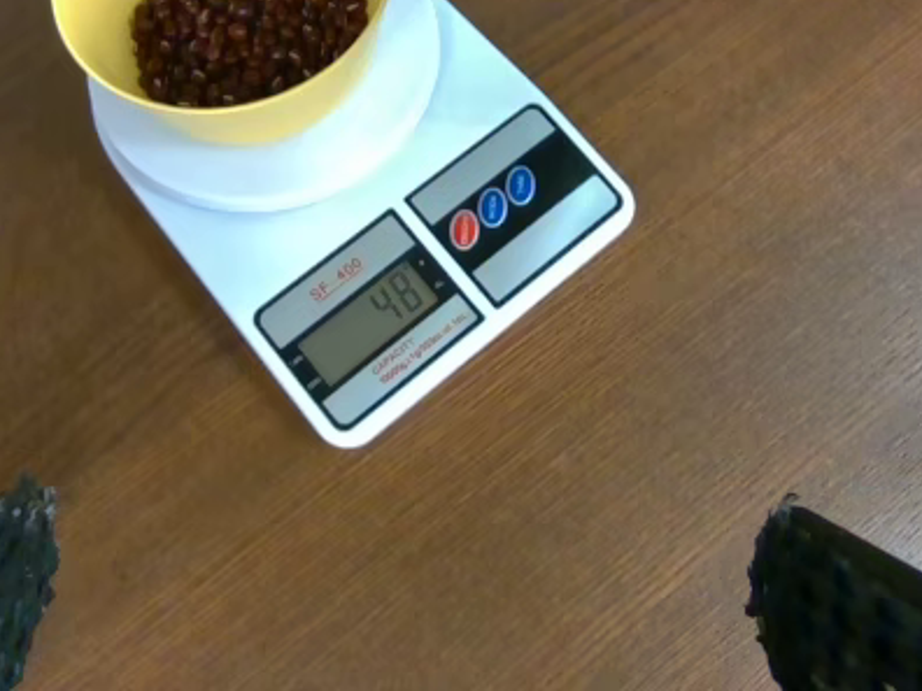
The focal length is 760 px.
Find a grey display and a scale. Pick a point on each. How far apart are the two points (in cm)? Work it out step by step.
Grey display: at (392, 305), depth ≈ 28.5 cm
Scale: at (376, 236), depth ≈ 29.0 cm
Offset in the image plane ≈ 2.7 cm
Depth offset = 29.0 - 28.5 = 0.5 cm
Straight-line distance = √(offset in the image plane² + depth offset²) = √(2.7² + 0.5²) = 2.7 cm
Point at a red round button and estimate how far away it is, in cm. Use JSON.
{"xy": [464, 224], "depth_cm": 29.3}
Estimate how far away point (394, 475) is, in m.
0.283
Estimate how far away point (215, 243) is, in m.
0.291
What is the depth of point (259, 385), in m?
0.296
